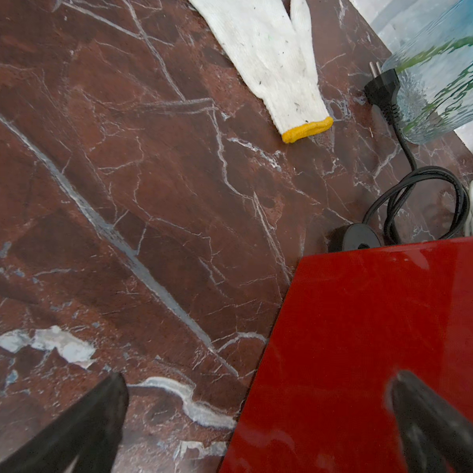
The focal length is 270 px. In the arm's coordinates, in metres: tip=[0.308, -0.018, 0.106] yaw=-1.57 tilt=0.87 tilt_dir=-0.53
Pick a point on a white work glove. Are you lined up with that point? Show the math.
White work glove: at (264, 38)
Going straight down, the gripper lands at: (183, 350)
Offset right in the image ~ 0.055 m
Offset up in the image ~ 0.259 m
Image right, in the arm's axes = (cos(yaw), sin(yaw)) = (cos(-1.57), sin(-1.57)) = (0.001, -1.000)
Image up, in the arm's axes = (-sin(yaw), cos(yaw)) = (1.000, 0.001)
Move = offset right * image right + offset up * image up = 0.055 * (0.001, -1.000) + 0.259 * (1.000, 0.001) = (0.259, -0.055) m
Goal = tip + move = (0.308, -0.018) + (0.259, -0.055) = (0.567, -0.073) m
Distance to move = sqrt(0.259**2 + (-0.055)**2) = 0.265 m
Lined up (within 0.02 m)? 0.265 >= 0.02, so no
